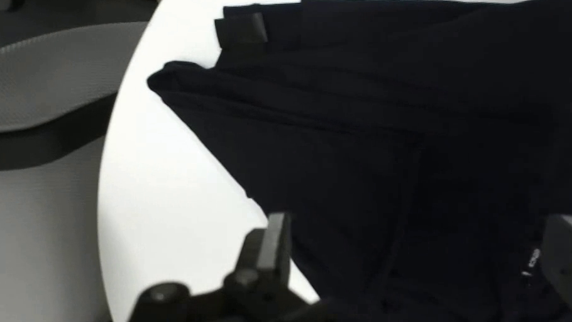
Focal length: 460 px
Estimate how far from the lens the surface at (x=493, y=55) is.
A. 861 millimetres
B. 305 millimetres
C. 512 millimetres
B
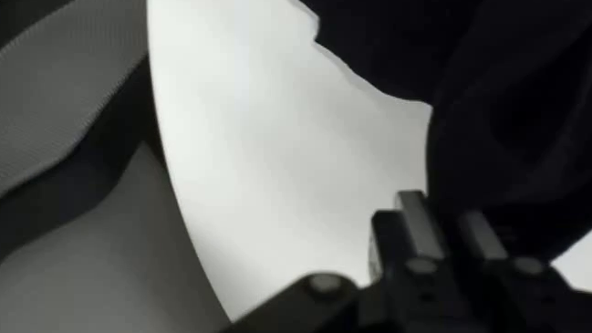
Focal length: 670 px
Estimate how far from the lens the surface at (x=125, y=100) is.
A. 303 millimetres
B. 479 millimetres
B
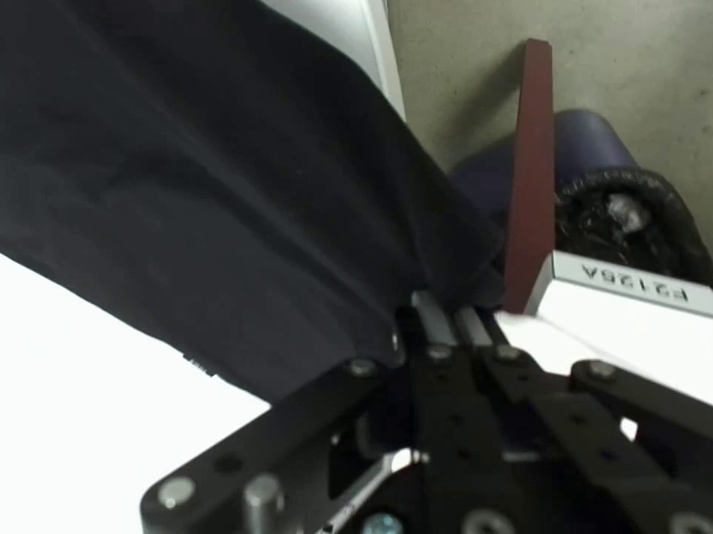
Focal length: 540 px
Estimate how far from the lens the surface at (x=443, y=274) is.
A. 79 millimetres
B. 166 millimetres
B
